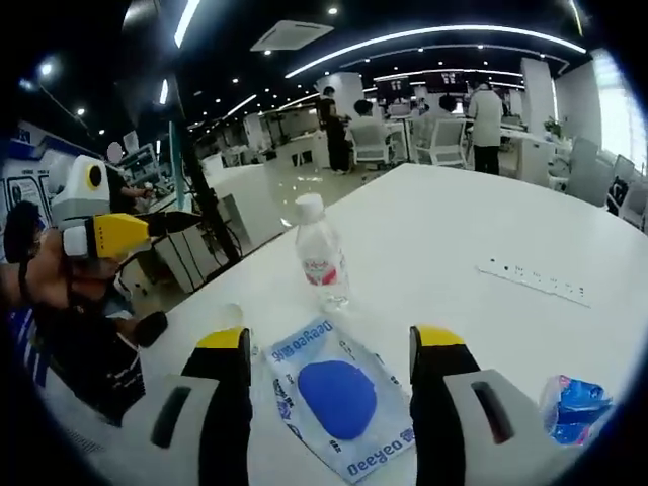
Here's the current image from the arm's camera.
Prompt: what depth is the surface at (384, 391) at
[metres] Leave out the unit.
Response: 0.18

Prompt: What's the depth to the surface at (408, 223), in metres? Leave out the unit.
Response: 0.48

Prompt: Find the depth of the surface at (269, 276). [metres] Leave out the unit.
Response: 0.42

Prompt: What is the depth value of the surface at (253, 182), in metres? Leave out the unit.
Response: 1.81

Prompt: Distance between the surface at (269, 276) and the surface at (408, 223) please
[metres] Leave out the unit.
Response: 0.33

